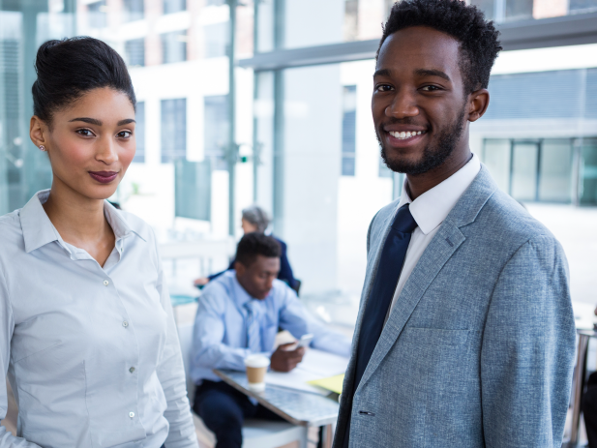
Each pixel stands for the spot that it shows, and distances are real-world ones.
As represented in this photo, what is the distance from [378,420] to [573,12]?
3.97 metres

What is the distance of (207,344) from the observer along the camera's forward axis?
276 centimetres

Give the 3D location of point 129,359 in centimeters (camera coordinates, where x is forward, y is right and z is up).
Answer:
(122, -35, -28)

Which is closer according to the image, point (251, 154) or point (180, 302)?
point (180, 302)

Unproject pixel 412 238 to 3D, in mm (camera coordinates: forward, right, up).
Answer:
(1202, 228, -29)

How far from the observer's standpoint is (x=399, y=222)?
1.23 m

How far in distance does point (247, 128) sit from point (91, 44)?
5563 mm

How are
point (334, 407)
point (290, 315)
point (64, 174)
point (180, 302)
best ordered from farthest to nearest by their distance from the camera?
point (180, 302) > point (290, 315) > point (334, 407) > point (64, 174)

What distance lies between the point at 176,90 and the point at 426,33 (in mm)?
5603

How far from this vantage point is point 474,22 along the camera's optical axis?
1.10 metres

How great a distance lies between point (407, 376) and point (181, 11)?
604 centimetres

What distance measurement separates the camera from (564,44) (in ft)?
13.8

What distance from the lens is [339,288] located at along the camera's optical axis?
6.42 m

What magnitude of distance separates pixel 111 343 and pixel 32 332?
0.15 m

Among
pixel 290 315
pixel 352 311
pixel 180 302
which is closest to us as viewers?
pixel 290 315

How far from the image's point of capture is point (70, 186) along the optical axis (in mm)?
1214

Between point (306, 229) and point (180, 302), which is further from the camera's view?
point (306, 229)

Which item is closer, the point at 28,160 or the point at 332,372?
the point at 332,372

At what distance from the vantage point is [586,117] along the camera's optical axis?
177 inches

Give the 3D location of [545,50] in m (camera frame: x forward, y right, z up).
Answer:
(4.46, 1.81, 1.27)

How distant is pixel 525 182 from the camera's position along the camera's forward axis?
482cm

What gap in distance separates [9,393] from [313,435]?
2.06 metres

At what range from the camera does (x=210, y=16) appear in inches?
254
